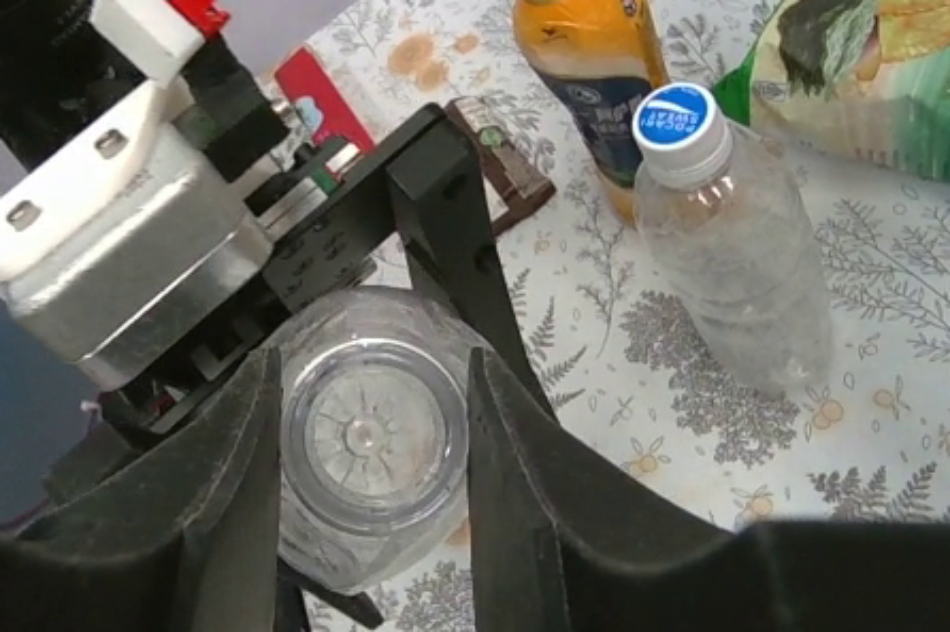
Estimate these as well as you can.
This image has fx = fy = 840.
- To keep the snack bag at (912,54) in view, which half of the photo should you cover, the right or left?
1) right 2) left
- 2
- After a pan to centre the snack bag at (912,54) that goes twice as far as needed, on which side of centre does the snack bag at (912,54) end up, right or left?
1) left 2) right
- 1
